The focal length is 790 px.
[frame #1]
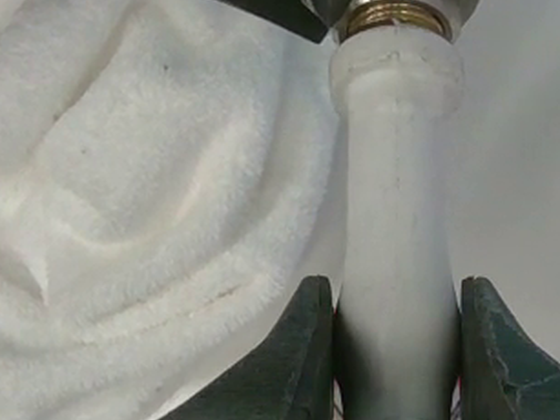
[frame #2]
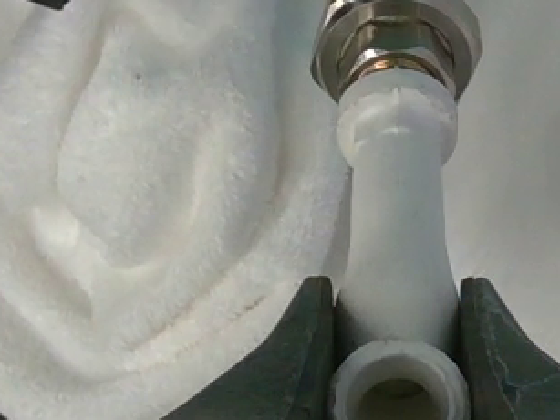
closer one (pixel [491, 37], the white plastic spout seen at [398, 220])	the white plastic spout seen at [398, 220]
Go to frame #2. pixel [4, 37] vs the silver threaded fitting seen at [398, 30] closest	the silver threaded fitting seen at [398, 30]
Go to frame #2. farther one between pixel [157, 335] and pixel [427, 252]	pixel [157, 335]
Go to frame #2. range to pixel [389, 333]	12.4cm
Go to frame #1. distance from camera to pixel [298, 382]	9.4cm
